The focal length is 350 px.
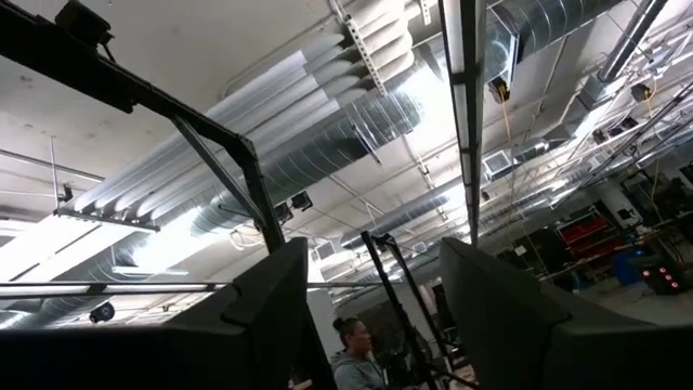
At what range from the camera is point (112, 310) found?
4.357 m

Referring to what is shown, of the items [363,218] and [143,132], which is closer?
[143,132]

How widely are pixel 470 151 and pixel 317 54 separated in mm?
1623

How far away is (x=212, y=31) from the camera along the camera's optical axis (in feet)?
6.290

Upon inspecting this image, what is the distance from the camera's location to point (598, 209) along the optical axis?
524.8 cm

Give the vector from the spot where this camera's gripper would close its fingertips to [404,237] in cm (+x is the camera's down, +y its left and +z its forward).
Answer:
(71.6, -95.3, 558.8)

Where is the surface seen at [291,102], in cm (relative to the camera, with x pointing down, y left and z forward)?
(-54.6, 32.2, 213.9)

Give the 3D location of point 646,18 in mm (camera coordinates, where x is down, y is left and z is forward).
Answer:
(-1417, -2475, 2864)

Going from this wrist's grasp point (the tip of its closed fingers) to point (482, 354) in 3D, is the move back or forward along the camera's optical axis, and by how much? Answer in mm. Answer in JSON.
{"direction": "back", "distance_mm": 29}

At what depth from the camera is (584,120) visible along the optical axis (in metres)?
4.620

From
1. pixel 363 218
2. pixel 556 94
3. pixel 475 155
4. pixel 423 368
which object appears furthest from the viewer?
pixel 363 218

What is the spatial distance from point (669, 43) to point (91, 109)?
543.7cm

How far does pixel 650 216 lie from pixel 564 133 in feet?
5.573

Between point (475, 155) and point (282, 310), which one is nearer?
point (282, 310)

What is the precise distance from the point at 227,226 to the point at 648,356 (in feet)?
11.055

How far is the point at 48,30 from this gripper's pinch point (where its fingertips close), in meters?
0.594

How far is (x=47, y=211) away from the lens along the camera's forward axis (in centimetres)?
281.1

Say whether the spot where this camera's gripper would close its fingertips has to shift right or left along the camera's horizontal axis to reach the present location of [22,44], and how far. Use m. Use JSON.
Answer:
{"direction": "left", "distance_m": 0.442}

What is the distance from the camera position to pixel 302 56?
1884 mm

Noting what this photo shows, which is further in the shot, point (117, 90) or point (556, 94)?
point (556, 94)

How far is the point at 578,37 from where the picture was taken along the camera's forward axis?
335.0cm

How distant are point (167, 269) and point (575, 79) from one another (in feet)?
16.400

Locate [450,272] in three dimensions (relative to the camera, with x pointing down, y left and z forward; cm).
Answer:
(2.2, -2.9, 9.6)

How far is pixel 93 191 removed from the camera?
86.02 inches

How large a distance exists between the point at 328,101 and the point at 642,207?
16.975 feet

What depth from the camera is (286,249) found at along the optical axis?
95 mm

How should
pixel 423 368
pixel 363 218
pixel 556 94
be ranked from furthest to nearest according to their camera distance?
pixel 363 218
pixel 556 94
pixel 423 368
